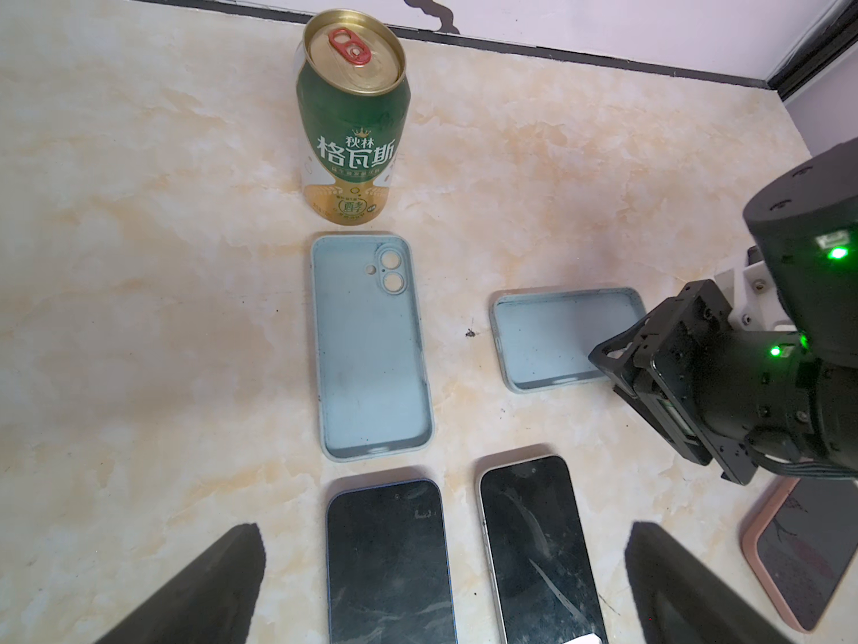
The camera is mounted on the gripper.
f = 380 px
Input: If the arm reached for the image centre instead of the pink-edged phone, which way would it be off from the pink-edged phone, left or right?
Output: Left
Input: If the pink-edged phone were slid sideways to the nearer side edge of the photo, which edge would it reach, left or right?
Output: Right
